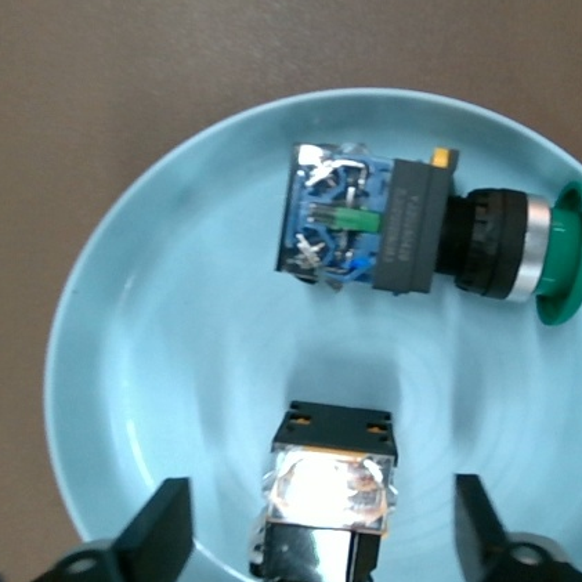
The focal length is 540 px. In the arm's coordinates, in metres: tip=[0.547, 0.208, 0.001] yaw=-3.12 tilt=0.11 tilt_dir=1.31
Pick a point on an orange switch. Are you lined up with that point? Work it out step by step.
Orange switch: pixel (329, 440)
Going straight down, the gripper lands at: (324, 494)
Error right in the image ~ 0.004 m
Error up in the image ~ 0.025 m
Image right, in the arm's axes = (cos(yaw), sin(yaw)) = (cos(-3.12), sin(-3.12)) = (-1.000, -0.022)
Image up, in the arm's axes = (-sin(yaw), cos(yaw)) = (0.022, -1.000)
Move = error right * image right + error up * image up = 0.004 * (-1.000, -0.022) + 0.025 * (0.022, -1.000) = (-0.003, -0.025) m
Target = tip + move = (0.547, 0.208) + (-0.003, -0.025) = (0.544, 0.183) m
Distance to move = sqrt((-0.003)**2 + (-0.025)**2) = 0.025 m
Lined up (within 0.02 m)? 0.025 >= 0.02, so no
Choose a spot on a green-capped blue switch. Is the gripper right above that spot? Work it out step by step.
Green-capped blue switch: pixel (423, 230)
Going straight down, the gripper lands at: (324, 494)
Error right in the image ~ 0.029 m
Error up in the image ~ 0.081 m
Image right, in the arm's axes = (cos(yaw), sin(yaw)) = (cos(-3.12), sin(-3.12)) = (-1.000, -0.022)
Image up, in the arm's axes = (-sin(yaw), cos(yaw)) = (0.022, -1.000)
Move = error right * image right + error up * image up = 0.029 * (-1.000, -0.022) + 0.081 * (0.022, -1.000) = (-0.027, -0.082) m
Target = tip + move = (0.547, 0.208) + (-0.027, -0.082) = (0.520, 0.126) m
Distance to move = sqrt((-0.027)**2 + (-0.082)**2) = 0.086 m
Lined up (within 0.02 m)? 0.086 >= 0.02, so no
